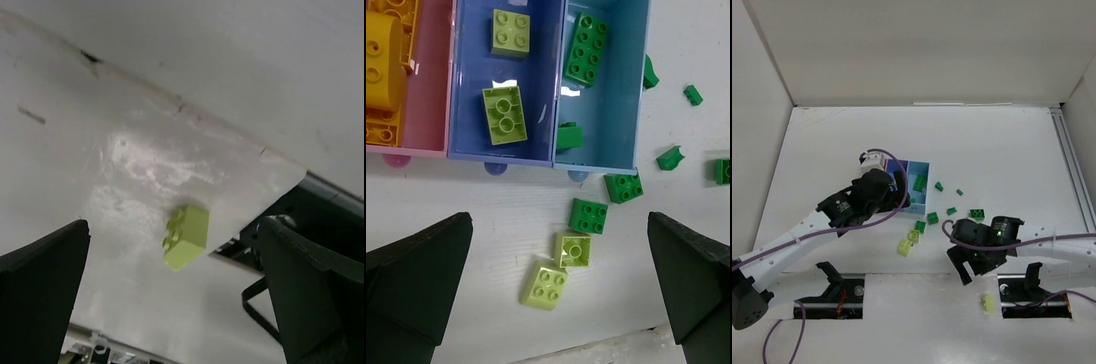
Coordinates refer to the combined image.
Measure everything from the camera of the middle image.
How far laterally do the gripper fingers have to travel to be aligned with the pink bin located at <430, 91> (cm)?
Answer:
Left 11.3 cm
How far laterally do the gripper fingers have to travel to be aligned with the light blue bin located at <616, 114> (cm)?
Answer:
Right 5.2 cm
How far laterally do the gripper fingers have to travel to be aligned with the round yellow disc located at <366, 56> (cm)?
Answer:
Left 12.2 cm
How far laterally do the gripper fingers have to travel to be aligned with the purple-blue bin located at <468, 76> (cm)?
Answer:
Left 8.3 cm
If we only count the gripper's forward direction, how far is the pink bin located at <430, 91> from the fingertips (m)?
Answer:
Around 0.143 m
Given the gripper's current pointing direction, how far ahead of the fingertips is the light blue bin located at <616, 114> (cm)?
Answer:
Around 14.9 cm
